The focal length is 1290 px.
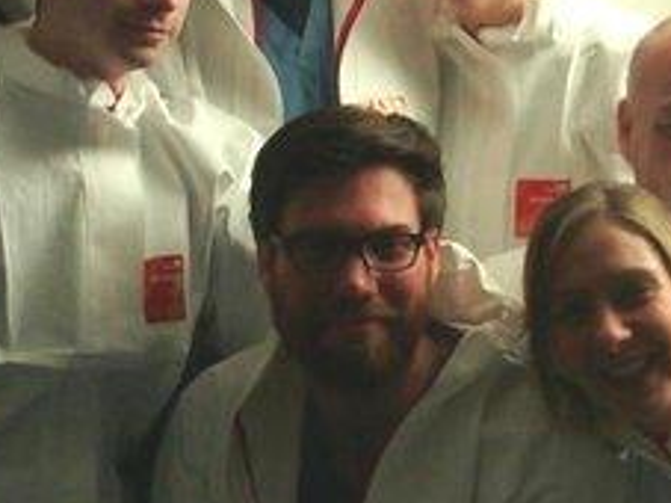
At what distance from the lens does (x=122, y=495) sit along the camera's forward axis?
1506mm

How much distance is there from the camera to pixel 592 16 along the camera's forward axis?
1.89 metres

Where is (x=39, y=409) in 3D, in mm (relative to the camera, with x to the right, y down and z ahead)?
(-321, 171, 1438)

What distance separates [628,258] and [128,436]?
621mm

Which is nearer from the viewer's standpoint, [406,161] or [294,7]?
[406,161]

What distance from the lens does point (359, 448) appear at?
1.46 metres

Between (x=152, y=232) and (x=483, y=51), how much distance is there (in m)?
0.61

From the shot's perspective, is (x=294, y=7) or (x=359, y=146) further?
(x=294, y=7)

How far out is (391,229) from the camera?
138 centimetres

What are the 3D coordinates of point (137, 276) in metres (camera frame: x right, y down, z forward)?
(-0.22, 0.03, 1.49)

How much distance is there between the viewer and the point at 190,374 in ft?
5.36

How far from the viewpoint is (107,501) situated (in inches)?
58.0

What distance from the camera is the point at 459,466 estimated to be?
137cm

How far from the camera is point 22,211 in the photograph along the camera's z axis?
144cm

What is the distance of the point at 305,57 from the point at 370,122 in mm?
418

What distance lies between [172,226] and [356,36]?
1.56 feet

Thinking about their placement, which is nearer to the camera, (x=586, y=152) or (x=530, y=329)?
(x=530, y=329)

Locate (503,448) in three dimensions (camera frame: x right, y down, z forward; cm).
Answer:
(18, 21, 138)

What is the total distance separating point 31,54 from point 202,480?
52cm

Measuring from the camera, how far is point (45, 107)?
1.48 m

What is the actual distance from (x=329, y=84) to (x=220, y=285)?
382 mm
